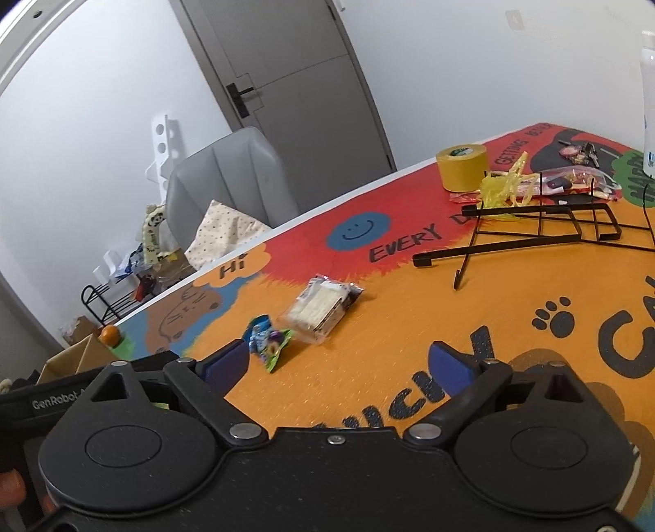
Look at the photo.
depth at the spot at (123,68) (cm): 122.7
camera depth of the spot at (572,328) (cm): 19.7
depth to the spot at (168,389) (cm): 7.8
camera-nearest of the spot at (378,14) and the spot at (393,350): spot at (393,350)
